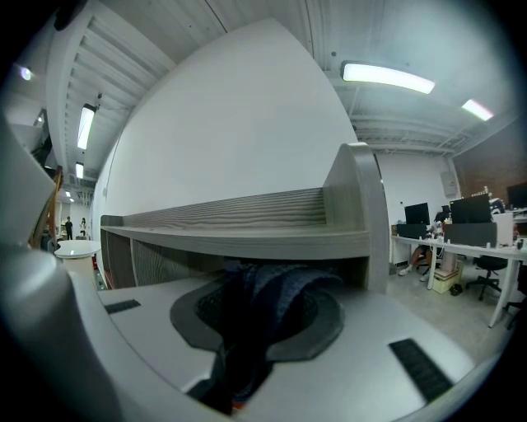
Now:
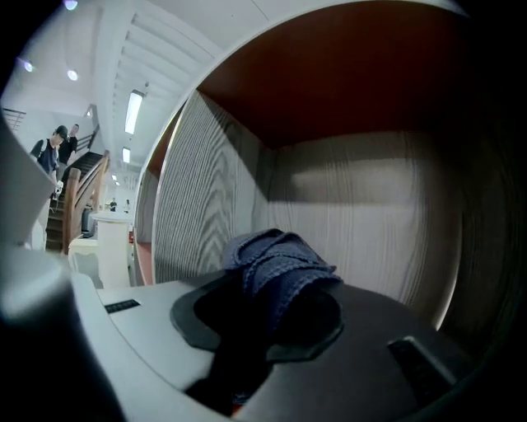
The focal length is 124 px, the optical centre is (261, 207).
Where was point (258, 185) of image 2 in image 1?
[192, 267]
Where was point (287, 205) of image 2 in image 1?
hidden
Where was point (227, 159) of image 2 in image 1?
[167, 269]
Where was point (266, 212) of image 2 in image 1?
hidden
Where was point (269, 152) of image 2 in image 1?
hidden
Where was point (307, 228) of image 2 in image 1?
hidden
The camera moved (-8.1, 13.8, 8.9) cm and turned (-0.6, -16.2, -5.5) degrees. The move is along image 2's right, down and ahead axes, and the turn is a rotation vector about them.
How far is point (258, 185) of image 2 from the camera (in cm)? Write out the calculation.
Same point in image 1: (192, 267)
Lens distortion: too large to triangulate
Depth ≈ 16.3 cm
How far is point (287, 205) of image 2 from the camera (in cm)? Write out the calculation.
Same point in image 1: hidden, so can't triangulate
Depth ≈ 16.5 cm
